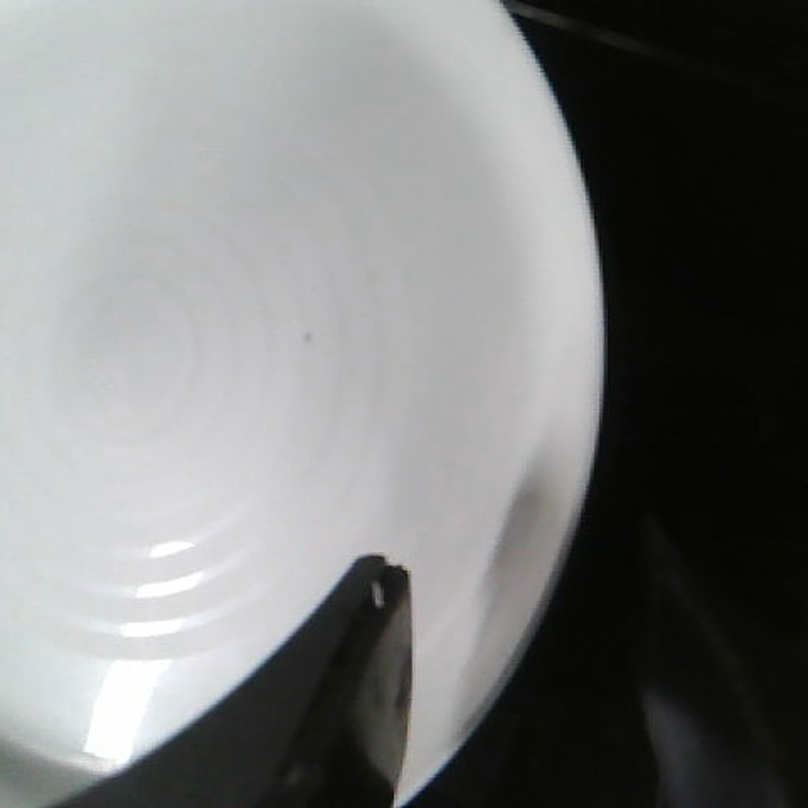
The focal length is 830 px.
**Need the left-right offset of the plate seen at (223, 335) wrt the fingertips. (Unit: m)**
0.055 metres to the left

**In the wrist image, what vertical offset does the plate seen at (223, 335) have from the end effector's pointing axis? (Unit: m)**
0.025 metres up

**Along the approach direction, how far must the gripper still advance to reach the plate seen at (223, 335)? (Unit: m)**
0.049 metres

